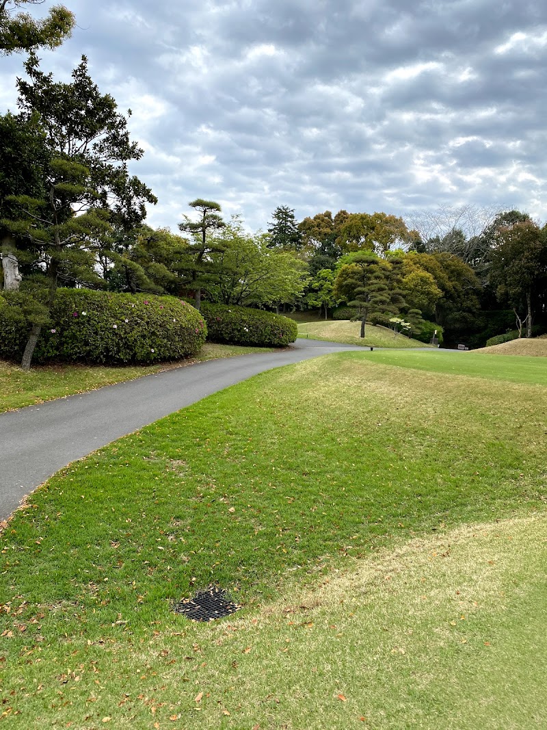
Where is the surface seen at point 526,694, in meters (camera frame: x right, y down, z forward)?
(1.39, 1.81, 2.22)

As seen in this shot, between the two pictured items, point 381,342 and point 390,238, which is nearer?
point 381,342

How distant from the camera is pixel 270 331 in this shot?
64.7ft

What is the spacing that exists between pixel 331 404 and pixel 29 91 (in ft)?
39.6

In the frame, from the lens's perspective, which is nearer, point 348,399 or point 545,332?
point 348,399

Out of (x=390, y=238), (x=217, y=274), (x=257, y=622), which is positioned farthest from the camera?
(x=390, y=238)

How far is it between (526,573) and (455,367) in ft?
27.0

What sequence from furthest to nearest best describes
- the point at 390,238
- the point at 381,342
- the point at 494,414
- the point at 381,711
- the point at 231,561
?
the point at 390,238 → the point at 381,342 → the point at 494,414 → the point at 231,561 → the point at 381,711

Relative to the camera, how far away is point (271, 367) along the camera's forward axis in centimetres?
1430

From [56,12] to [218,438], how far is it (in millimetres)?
11373

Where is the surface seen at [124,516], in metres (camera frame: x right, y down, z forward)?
(-1.77, 1.81, 4.82)

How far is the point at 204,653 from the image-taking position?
289cm

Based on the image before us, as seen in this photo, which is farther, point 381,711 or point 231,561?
point 231,561

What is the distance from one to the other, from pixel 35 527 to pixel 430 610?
13.3 ft

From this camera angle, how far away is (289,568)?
13.9 feet

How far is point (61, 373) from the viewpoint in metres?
10.5

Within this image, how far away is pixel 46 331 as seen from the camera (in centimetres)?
1080

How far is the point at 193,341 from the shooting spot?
14422 mm

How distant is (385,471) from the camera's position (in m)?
6.44

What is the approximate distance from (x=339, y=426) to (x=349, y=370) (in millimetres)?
4053

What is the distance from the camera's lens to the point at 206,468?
20.5ft

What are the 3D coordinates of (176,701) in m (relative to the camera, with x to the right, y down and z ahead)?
(-0.57, 1.99, 2.40)

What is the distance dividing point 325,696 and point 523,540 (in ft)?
10.5
